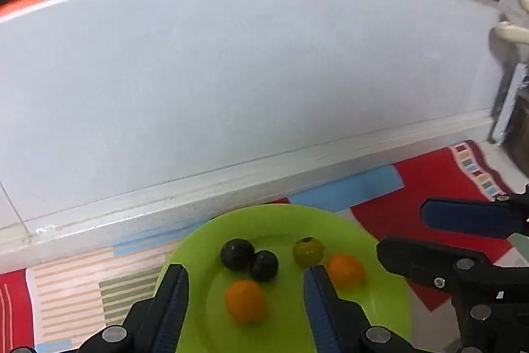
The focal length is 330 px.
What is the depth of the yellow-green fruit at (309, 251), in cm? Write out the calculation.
Actual size ≈ 3.0 cm
Edge pixels: (293, 257), (324, 246)
Size in pixels = √((324 − 293)² + (257 − 246)²) = 33 px
Distance = focal length × actual size / size in pixels = 330 × 3.0 / 33 = 30.0 cm
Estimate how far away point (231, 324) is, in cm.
25.4
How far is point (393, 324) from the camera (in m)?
0.236
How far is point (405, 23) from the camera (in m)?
0.287
